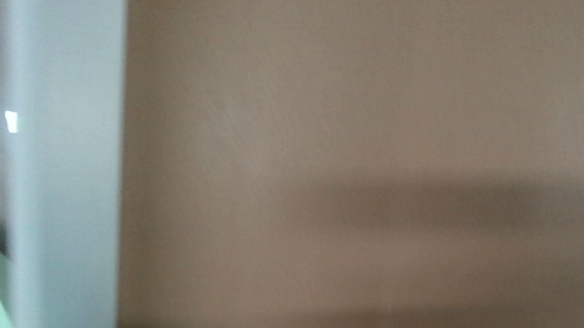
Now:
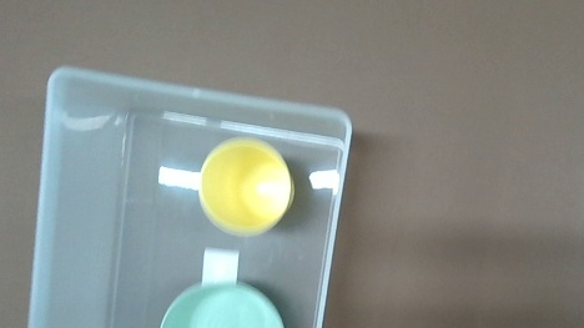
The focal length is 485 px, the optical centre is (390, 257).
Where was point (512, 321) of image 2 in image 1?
[448, 280]
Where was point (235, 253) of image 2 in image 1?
out of view
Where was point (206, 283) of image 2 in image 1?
out of view
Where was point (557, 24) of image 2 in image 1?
out of view
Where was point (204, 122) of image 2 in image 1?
out of view
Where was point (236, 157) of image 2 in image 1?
out of view
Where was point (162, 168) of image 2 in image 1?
out of view
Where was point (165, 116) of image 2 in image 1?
out of view
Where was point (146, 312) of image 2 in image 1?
out of view
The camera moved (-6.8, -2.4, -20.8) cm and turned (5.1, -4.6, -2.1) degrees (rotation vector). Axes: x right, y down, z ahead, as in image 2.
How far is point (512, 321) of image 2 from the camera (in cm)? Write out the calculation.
In image 1: (448, 280)
Lens distortion: small
With the camera's turn undone = (448, 280) rotated by (-5.1, 4.6, 2.1) degrees = (487, 327)
Parallax in x = 487 − 512 = -25 px
Pixels from centre = 487 − 390 = 97 px
Depth = (focal length × move right − pixels from centre × move ahead) ÷ parallax = (485 × (-6.8) − 97 × (-20.8)) ÷ (-25) = (-3298 − (-2017.6)) ÷ (-25) = -1280.4 ÷ (-25) = 51.2 cm
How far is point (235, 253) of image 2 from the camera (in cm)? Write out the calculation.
In image 1: out of view, so can't triangulate
Estimated depth ≈ 49.7 cm
